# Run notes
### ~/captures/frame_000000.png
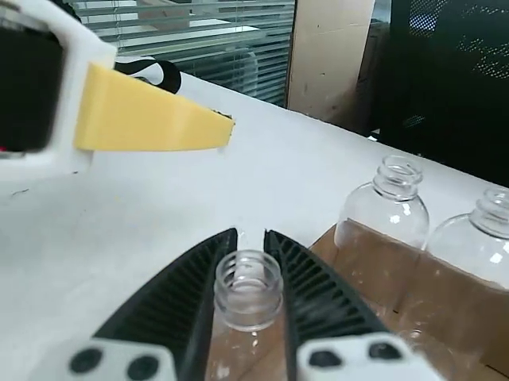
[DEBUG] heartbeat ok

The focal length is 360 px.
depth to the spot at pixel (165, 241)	12.0 inches
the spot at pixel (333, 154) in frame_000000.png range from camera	18.1 inches
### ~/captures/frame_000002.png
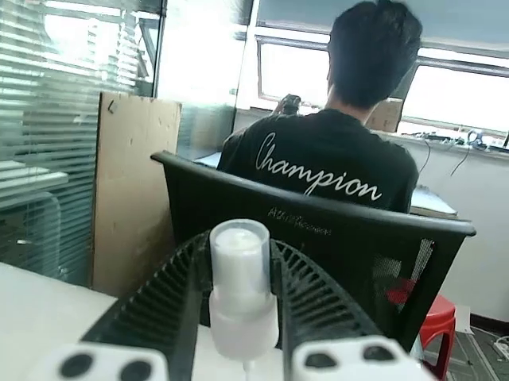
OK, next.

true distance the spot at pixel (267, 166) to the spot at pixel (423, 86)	63.1 inches
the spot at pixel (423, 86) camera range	75.7 inches
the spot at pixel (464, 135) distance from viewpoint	74.2 inches
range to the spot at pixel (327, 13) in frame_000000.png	37.3 inches
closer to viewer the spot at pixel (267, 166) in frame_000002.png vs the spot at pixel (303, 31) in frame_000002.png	The spot at pixel (267, 166) in frame_000002.png
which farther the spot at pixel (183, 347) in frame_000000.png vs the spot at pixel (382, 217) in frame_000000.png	The spot at pixel (382, 217) in frame_000000.png
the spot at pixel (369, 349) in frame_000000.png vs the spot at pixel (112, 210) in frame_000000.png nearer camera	The spot at pixel (369, 349) in frame_000000.png
